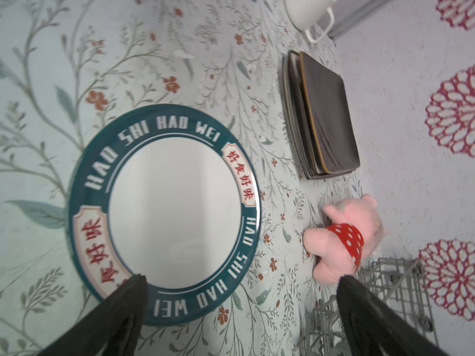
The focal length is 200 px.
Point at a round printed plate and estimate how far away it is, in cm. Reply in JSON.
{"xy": [165, 208], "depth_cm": 18.8}
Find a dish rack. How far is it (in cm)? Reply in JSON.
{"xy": [392, 277], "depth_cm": 55.4}
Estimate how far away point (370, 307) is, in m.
0.072
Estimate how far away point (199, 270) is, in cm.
19.3
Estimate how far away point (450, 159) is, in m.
0.496
